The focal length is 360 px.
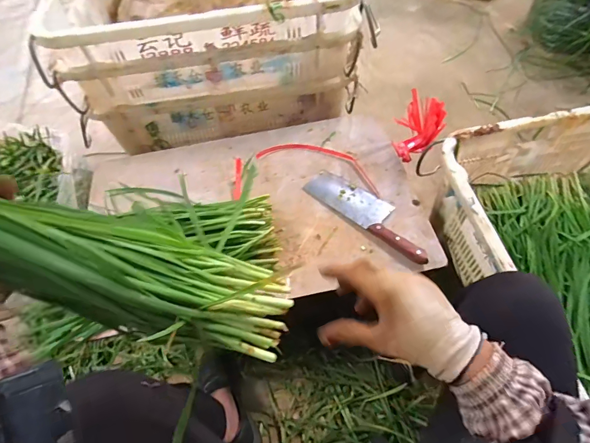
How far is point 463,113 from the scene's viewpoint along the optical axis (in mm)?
1275

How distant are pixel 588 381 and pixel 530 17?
137.4 centimetres

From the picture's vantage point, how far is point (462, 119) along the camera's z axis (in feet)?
4.129

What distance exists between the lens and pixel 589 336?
692mm

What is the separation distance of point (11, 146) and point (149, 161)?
0.478m

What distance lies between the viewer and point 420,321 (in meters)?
0.320

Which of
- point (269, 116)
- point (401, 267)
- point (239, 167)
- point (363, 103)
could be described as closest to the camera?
point (401, 267)

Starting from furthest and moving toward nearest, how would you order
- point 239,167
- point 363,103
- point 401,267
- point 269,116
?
point 363,103 > point 269,116 > point 239,167 > point 401,267

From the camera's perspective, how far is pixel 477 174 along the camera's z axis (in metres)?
0.844

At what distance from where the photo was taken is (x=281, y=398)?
32.54 inches

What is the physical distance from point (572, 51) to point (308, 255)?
1340mm

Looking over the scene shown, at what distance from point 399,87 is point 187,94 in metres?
0.905

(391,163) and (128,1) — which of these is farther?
(128,1)

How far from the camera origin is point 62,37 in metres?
0.697

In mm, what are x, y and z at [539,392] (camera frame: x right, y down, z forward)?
(190, 133, 283)

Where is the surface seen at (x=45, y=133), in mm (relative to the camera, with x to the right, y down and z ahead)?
(-707, -249, 1024)

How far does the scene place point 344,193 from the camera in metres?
0.737

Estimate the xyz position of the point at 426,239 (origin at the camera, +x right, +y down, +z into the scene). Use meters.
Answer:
(0.249, 0.034, 0.685)

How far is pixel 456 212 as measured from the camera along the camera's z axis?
2.438ft

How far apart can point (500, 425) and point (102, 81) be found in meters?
0.882

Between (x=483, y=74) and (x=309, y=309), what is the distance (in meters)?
1.071

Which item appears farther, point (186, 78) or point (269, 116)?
point (269, 116)

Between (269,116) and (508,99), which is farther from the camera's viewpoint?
(508,99)
